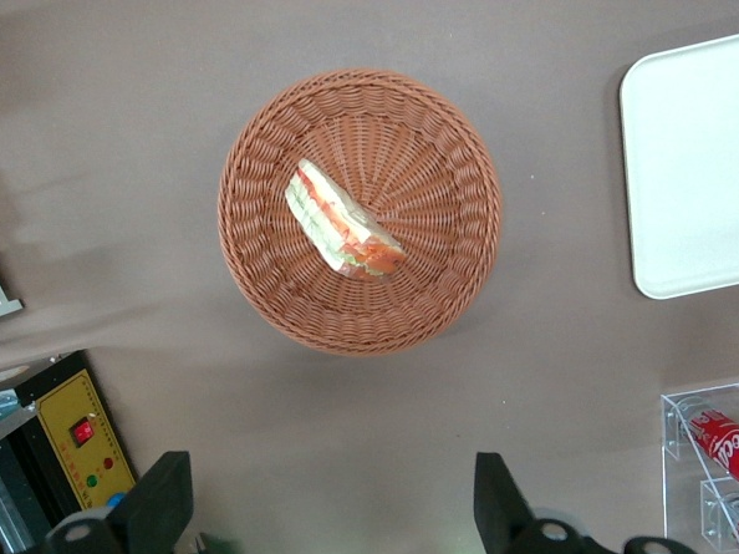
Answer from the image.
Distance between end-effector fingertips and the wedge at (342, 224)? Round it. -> about 31 cm
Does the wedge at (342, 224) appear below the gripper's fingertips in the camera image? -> no
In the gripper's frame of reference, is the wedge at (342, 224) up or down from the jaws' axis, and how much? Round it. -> 8 cm up
